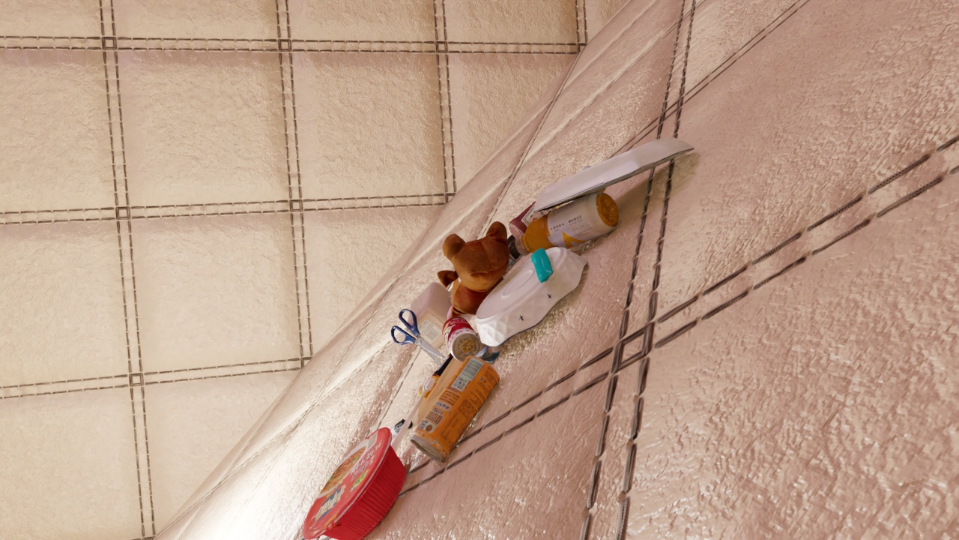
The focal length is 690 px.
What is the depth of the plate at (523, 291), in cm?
106.8
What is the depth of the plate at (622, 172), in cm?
106.6
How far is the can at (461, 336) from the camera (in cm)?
116.9
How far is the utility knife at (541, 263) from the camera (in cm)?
102.0
